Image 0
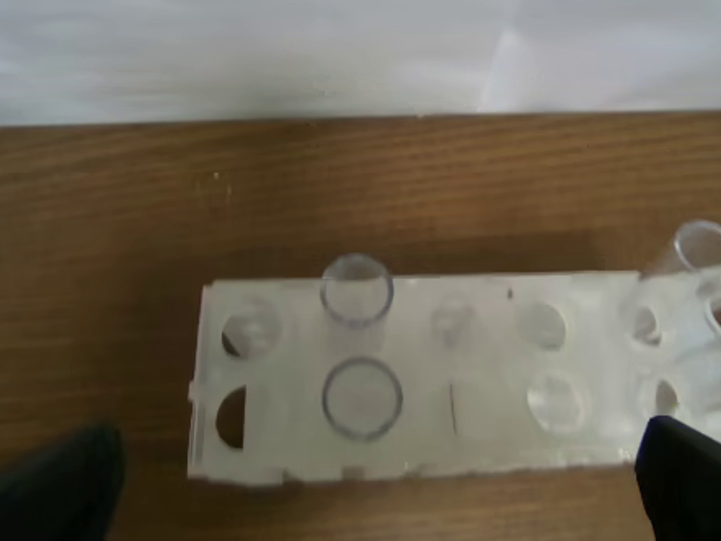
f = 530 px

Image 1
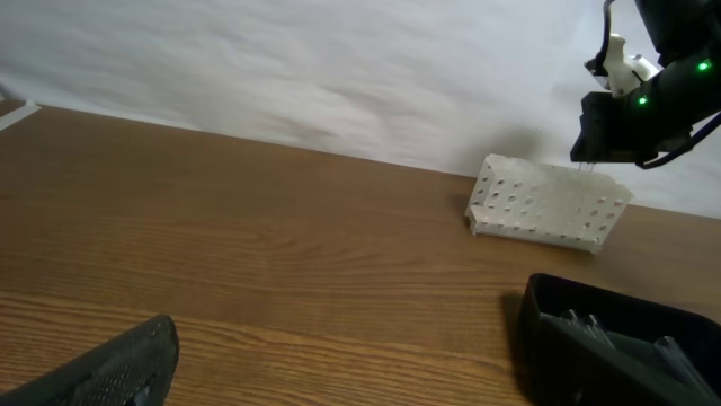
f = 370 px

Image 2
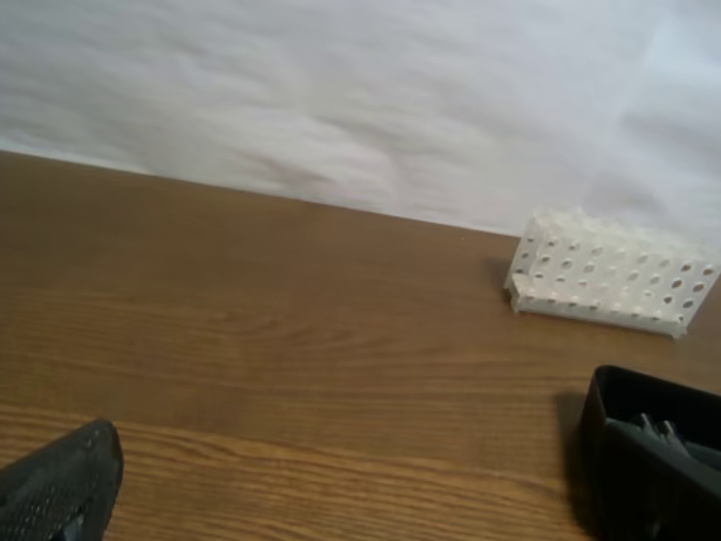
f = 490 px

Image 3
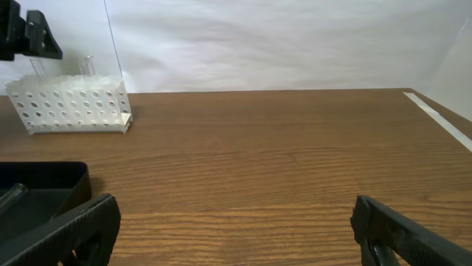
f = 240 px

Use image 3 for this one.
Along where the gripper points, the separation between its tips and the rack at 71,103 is 12.7 inches.
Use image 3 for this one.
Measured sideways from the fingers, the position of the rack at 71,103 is 11.6 inches left.
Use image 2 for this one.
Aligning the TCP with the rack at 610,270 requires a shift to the right.
